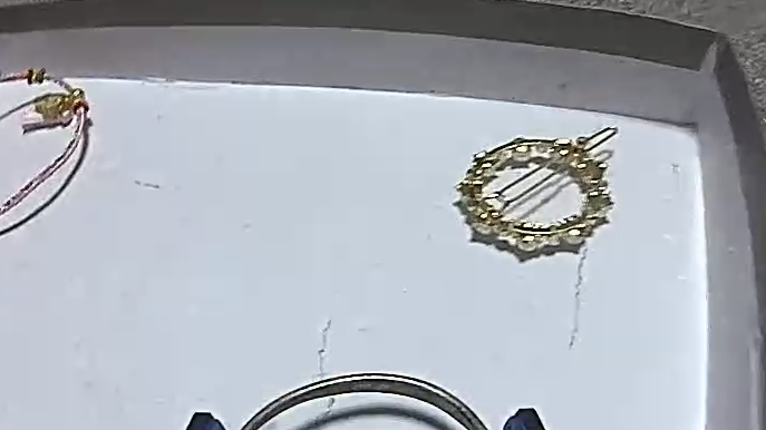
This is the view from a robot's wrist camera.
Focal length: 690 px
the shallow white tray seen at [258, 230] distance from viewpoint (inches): 7
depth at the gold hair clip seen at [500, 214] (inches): 7
